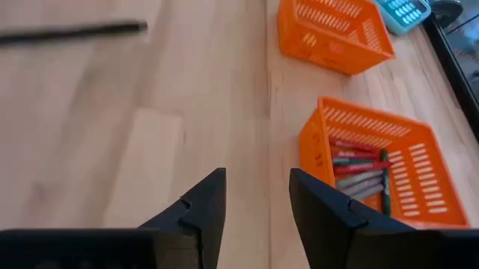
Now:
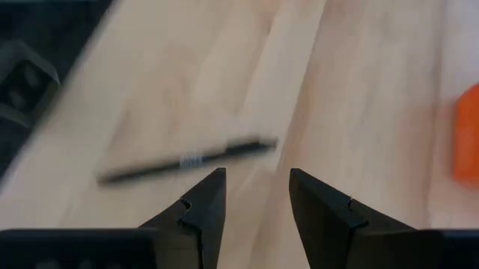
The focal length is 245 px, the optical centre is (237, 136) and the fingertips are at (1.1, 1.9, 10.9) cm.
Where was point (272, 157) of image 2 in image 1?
[145, 36]
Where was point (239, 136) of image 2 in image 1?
[116, 18]
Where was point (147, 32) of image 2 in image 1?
out of view
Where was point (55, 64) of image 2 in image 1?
out of view
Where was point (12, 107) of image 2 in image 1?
out of view
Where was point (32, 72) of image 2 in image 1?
out of view
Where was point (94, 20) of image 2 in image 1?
out of view
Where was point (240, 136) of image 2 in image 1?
[117, 18]
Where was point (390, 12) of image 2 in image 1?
out of view
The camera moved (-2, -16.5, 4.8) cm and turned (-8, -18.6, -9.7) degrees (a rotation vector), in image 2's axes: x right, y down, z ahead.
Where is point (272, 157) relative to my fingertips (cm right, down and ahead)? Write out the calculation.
Same point in image 1: (145, 36)
Lens distortion: small
Corrected for the turn = (145, 36) rotated by (8, 18.6, 9.7) degrees = (246, -8)
Disparity in y = -8 − 157 = -165 px
Pixels from centre = -8 − 136 = -144 px
Depth = (focal length × move down − pixels from centre × move ahead) / disparity = (245 × (-16.5) − (-144) × 4.8) / (-165) = (-4042.5 − (-691.2)) / (-165) = -3351.3 / (-165) = 20.3 cm
Right of the camera = (x − centre x) × depth / focal length = (272 − 237) × 20.3 / 245 = 2.9 cm
Down from the camera = (y − centre y) × depth / focal length = (157 − 136) × 20.3 / 245 = 1.7 cm
Offset = (right, down, depth) − fingertips = (2.9, 1.7, 20.3) − (1.1, 1.9, 10.9) = (1.8, -0.2, 9.4) cm
Would the fingertips close on that exact spot? no
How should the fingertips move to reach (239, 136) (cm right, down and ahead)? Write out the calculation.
Same point in image 1: (116, 18)
Lens distortion: small
Corrected for the turn = (116, 18) rotated by (8, 18.6, 9.7) degrees = (221, -27)
Disparity in y = -27 − 136 = -163 px
Pixels from centre = -27 − 136 = -163 px
Depth = (focal length × move down − pixels from centre × move ahead) / disparity = (245 × (-16.5) − (-163) × 4.8) / (-163) = (-4042.5 − (-782.4)) / (-163) = -3260.1 / (-163) = 20.0 cm
Right of the camera = (x − centre x) × depth / focal length = (239 − 237) × 20.0 / 245 = 0.2 cm
Down from the camera = (y − centre y) × depth / focal length = (136 − 136) × 20.0 / 245 = 0.0 cm
Offset = (right, down, depth) − fingertips = (0.2, 0.0, 20.0) − (1.1, 1.9, 10.9) = (-0.9, -1.9, 9.1) cm
Would the fingertips close on that exact spot? no
